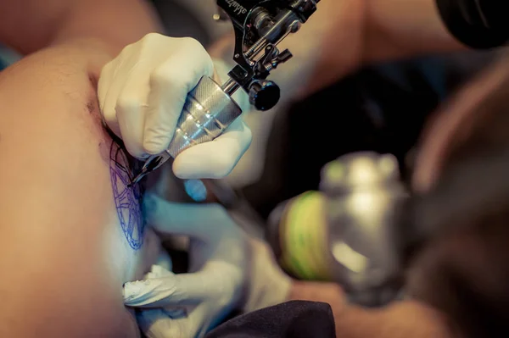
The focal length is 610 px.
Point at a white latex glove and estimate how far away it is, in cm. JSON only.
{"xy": [161, 104], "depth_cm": 32.5}
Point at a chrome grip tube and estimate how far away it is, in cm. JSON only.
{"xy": [199, 119], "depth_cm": 33.4}
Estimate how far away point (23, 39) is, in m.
0.468
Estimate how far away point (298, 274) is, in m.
0.420
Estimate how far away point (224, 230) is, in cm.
41.8
